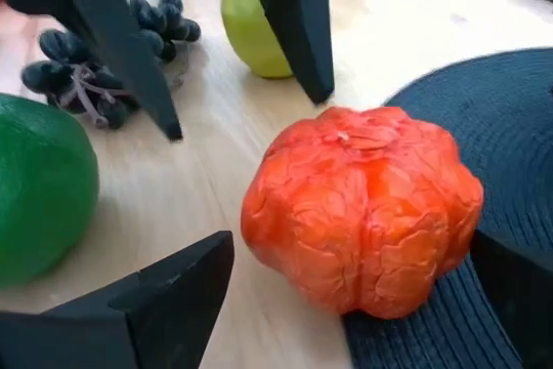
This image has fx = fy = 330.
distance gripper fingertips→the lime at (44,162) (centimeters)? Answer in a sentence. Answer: Distance from the claw tips to the lime at (44,162) is estimated at 11.4 centimetres.
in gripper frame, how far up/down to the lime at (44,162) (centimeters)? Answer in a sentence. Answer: The up/down offset of the lime at (44,162) from the tool axis, in the gripper's own frame, is 2.2 centimetres up.
